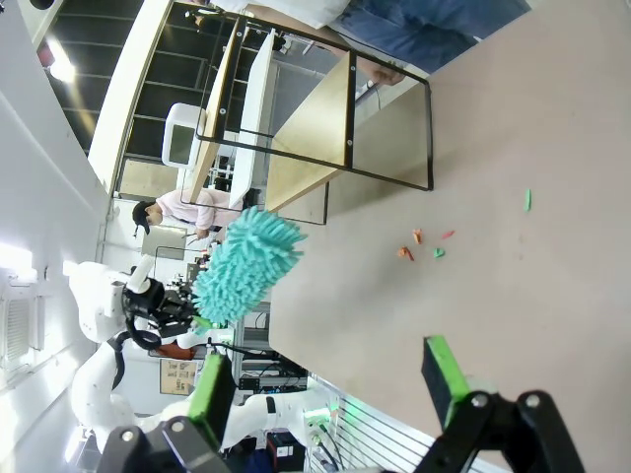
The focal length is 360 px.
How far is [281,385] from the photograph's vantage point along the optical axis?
2.47m

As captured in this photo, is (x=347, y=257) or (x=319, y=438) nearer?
(x=347, y=257)

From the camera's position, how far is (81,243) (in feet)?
13.34

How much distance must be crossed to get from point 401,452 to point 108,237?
5.88 metres

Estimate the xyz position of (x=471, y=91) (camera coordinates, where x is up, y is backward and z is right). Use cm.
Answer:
(23.1, -46.9, 23.5)

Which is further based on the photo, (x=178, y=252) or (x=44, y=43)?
(x=178, y=252)

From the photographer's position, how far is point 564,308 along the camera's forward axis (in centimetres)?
31.0

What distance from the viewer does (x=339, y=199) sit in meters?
0.84

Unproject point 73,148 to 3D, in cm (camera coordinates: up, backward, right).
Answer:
(106.5, -322.6, -271.6)

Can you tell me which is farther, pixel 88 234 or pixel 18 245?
pixel 88 234

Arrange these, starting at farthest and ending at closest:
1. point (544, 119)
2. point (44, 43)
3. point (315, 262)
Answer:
point (44, 43), point (315, 262), point (544, 119)

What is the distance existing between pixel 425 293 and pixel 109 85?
19.948ft

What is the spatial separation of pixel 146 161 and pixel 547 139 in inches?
247.29

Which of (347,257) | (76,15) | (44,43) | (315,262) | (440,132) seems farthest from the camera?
(76,15)

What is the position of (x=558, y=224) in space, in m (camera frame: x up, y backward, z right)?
(0.021, -0.329, 0.268)

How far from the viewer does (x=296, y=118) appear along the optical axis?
69.1cm

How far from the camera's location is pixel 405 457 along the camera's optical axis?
683 mm

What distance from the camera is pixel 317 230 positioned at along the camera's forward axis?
3.061 ft

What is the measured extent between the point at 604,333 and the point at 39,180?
369.4 centimetres

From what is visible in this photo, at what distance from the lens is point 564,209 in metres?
0.32

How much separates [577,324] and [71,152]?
4.29 meters

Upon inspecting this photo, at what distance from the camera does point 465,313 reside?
446mm

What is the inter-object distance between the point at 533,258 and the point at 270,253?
1.079ft
